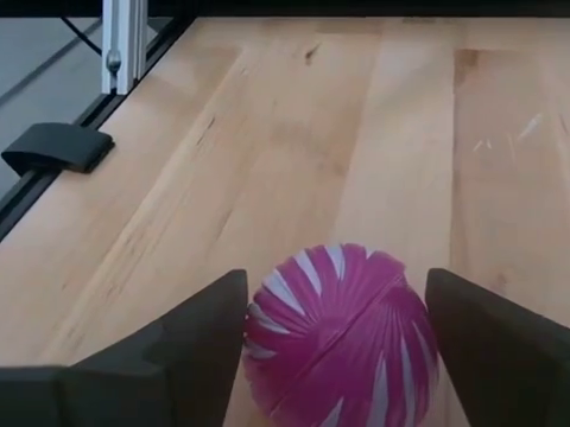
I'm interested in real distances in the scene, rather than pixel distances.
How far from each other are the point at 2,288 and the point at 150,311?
62 millimetres

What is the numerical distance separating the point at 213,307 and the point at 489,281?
0.091m

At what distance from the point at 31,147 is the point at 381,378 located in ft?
0.638

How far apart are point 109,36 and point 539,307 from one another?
262 mm

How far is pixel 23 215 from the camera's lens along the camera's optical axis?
0.174m

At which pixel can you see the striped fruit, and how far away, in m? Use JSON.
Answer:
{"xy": [339, 319], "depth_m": 0.090}

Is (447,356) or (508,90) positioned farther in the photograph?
(508,90)

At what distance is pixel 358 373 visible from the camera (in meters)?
0.085

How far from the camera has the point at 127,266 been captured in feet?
0.480

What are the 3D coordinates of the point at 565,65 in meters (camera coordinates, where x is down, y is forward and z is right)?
(-0.072, 0.180, 0.138)

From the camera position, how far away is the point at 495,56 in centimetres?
19.1

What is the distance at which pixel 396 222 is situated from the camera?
0.460 ft

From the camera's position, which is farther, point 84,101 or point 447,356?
point 84,101

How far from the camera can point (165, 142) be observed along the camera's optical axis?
186 mm

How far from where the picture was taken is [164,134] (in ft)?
0.624

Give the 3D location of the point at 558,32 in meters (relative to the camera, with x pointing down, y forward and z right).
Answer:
(-0.097, 0.196, 0.146)

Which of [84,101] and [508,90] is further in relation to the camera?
[84,101]

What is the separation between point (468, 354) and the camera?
8.2 cm
